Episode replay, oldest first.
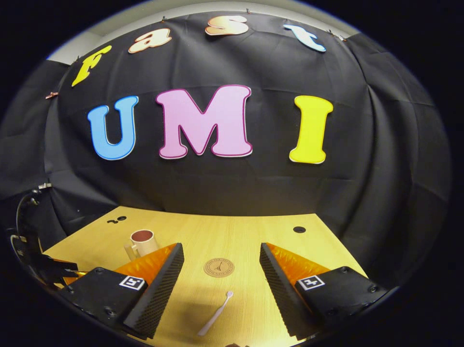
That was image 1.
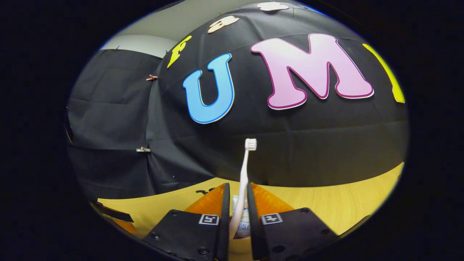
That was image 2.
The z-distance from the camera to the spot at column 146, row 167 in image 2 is 27.2 inches.
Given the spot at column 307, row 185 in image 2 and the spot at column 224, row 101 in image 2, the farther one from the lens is the spot at column 224, row 101 in image 2.
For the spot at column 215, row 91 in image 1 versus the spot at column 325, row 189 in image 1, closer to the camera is the spot at column 215, row 91 in image 1.
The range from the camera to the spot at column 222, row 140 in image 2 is 19.3 inches.
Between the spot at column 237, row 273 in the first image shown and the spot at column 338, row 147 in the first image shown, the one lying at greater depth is the spot at column 338, row 147 in the first image shown.
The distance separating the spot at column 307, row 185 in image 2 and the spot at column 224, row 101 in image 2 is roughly 18.8 inches.
